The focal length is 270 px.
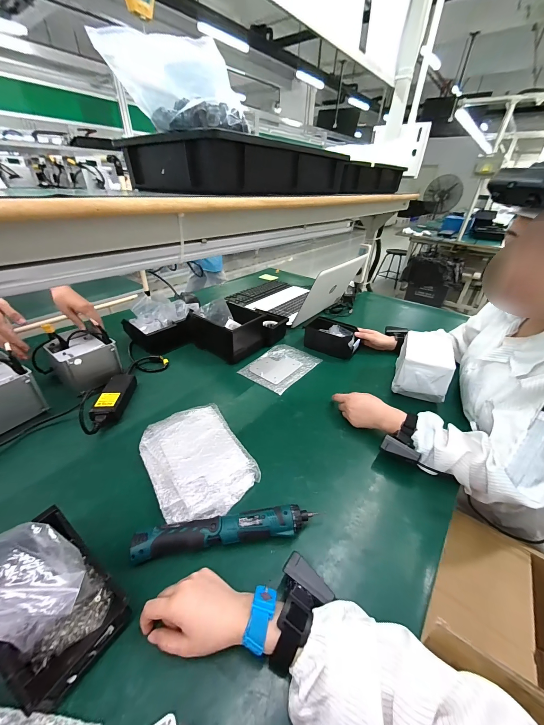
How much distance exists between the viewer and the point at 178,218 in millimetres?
390

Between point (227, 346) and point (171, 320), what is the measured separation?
0.717 feet

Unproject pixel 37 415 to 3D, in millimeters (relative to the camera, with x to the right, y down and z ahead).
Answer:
(-523, 119, 608)

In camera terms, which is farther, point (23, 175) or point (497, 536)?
point (23, 175)

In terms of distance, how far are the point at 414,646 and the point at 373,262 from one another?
51.45 inches

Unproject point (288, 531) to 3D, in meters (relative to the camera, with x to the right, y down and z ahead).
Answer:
(0.024, 0.256, 0.413)

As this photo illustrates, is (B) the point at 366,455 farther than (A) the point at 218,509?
Yes

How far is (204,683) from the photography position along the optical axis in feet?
1.012

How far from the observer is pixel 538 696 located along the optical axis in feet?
0.882

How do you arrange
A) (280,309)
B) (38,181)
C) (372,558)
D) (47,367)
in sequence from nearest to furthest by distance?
(372,558) < (47,367) < (280,309) < (38,181)

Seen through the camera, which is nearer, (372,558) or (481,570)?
(372,558)

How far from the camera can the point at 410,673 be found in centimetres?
26.9

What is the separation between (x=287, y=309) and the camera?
1.139 metres

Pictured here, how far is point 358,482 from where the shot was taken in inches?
20.29

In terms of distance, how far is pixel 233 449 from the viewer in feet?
1.766

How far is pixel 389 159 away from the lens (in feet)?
3.520

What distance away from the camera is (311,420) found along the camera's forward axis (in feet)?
2.140

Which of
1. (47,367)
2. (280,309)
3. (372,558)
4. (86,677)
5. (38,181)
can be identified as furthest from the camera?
(38,181)

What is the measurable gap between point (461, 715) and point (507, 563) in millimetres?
401

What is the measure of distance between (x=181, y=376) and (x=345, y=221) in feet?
2.092

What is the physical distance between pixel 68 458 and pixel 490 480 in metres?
0.785

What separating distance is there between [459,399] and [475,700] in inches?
22.50

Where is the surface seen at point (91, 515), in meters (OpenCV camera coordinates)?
(-0.309, 0.262, 0.466)
